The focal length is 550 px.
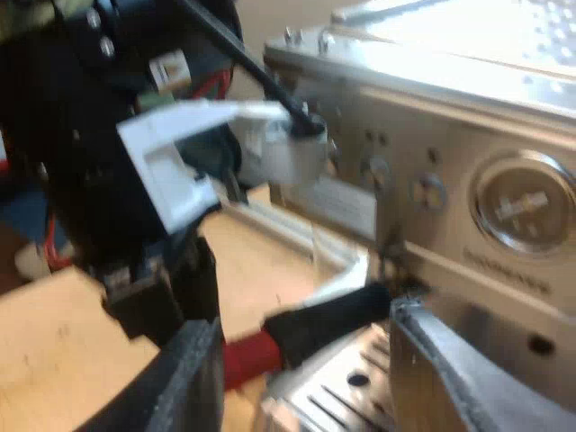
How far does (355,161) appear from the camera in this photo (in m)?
0.275

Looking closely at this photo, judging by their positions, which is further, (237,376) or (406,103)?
(237,376)

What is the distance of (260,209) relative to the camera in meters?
0.744

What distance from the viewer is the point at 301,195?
31.7cm

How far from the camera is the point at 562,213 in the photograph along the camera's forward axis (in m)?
0.211

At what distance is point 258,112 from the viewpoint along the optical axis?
23.8cm

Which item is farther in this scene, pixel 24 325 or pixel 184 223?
pixel 24 325

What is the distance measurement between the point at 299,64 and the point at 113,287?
0.144m

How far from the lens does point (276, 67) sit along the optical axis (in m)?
0.289

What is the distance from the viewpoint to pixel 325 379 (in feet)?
1.445

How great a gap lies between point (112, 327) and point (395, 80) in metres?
0.455

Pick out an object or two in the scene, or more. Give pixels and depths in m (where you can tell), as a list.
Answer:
- machine [468, 135]: 0.225 m
- handle [328, 320]

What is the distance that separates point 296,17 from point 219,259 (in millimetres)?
775

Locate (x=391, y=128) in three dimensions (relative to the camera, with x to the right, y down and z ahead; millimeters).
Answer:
(44, -45, 250)

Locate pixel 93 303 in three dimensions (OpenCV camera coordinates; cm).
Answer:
(-22.8, 8.7, 62.1)

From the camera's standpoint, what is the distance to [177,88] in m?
0.241

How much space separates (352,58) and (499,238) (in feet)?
0.349

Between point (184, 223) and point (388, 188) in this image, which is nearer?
point (184, 223)
